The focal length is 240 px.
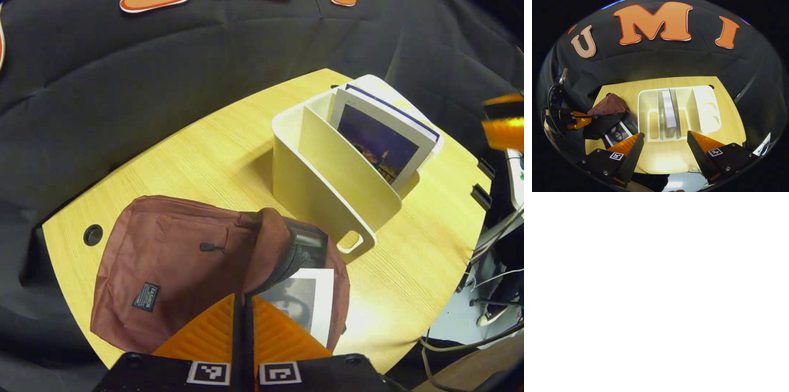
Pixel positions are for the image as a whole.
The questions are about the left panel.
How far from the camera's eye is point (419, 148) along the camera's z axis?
250 mm

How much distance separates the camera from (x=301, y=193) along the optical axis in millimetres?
366

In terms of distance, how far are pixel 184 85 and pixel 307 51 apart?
428mm

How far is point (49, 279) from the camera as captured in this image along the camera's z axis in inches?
13.06

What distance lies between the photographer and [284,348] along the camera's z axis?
0.263 feet

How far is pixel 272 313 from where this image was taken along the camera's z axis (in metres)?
0.113

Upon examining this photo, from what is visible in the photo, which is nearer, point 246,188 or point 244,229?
point 244,229

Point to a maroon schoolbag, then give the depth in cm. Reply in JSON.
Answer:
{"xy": [178, 260], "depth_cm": 30.8}

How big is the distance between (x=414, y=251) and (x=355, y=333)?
22.2 cm

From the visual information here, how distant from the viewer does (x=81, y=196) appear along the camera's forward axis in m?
0.430

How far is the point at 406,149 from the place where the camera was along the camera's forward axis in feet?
0.890

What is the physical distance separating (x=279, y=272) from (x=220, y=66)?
47.3cm

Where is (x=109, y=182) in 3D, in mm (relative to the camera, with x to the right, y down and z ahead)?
(-350, -40, 457)

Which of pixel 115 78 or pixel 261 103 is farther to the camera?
pixel 261 103

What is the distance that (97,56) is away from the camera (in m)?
0.214

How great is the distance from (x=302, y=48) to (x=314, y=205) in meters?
0.549

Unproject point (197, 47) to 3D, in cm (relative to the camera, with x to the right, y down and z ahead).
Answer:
(-10.8, -31.6, 33.9)

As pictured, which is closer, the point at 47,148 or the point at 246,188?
the point at 47,148
